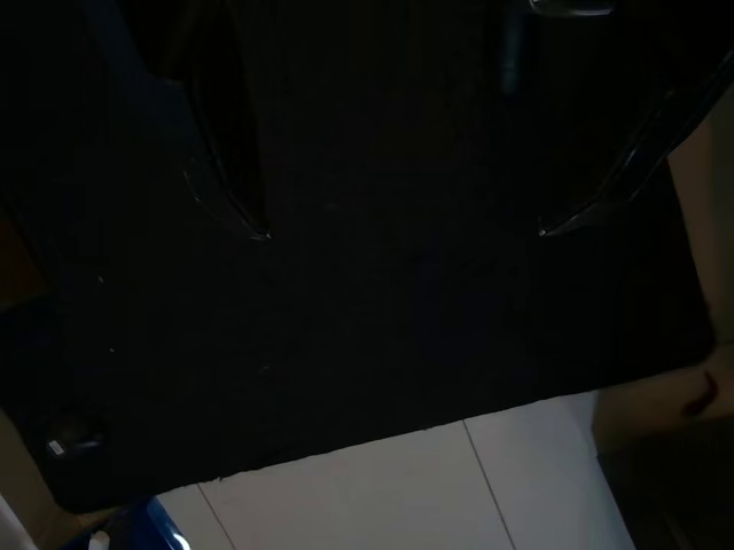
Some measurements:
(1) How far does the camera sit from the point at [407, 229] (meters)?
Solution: Roughly 0.644 meters
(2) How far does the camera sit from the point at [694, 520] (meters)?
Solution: Roughly 0.509 meters
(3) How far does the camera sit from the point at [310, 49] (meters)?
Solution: Roughly 0.610 meters
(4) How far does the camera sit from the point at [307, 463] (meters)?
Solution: Roughly 0.797 meters
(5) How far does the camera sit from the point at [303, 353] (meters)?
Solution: Roughly 0.722 meters
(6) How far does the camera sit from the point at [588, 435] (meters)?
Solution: Roughly 0.685 meters
